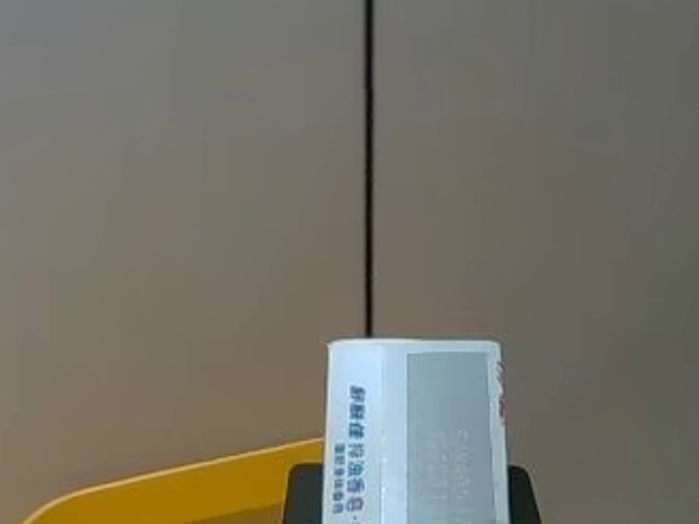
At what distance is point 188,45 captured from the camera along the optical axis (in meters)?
0.301

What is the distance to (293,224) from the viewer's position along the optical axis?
34.0cm

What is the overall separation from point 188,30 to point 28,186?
3.13 inches

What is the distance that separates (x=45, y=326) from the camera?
32.6 centimetres

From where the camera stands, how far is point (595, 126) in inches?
14.31

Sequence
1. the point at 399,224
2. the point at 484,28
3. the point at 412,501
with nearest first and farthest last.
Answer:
the point at 412,501
the point at 484,28
the point at 399,224

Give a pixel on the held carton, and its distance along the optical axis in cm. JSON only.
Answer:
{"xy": [418, 467], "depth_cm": 15.1}

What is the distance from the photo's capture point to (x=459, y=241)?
0.367 meters

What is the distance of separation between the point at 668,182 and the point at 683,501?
0.689ft

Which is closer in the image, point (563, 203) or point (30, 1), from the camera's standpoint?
point (30, 1)

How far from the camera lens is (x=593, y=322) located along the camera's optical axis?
0.407m

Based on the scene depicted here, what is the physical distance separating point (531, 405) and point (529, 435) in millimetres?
19

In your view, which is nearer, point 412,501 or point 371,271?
point 412,501

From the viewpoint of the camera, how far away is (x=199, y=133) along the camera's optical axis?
315 millimetres

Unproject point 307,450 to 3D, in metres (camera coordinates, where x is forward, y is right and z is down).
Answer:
(0.382, -0.019, 0.087)

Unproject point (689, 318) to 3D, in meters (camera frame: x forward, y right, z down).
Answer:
(0.426, 0.174, 0.029)

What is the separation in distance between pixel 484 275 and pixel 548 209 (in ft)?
0.133

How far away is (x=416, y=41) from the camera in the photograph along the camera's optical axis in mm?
325
